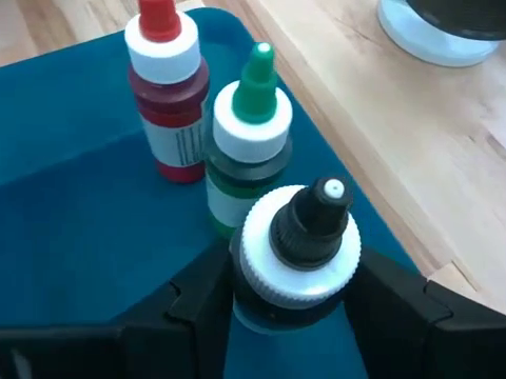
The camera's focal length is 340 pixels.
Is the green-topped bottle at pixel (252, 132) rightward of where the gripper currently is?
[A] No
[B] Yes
A
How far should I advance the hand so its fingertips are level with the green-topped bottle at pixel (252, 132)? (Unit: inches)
0.6 inches
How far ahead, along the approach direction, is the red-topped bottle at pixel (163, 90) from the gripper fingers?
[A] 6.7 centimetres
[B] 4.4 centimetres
B
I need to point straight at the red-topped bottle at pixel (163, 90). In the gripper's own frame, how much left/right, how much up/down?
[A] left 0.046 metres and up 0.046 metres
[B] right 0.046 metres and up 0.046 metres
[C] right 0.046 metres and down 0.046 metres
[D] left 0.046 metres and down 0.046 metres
A
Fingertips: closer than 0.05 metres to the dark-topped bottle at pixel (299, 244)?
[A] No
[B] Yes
B
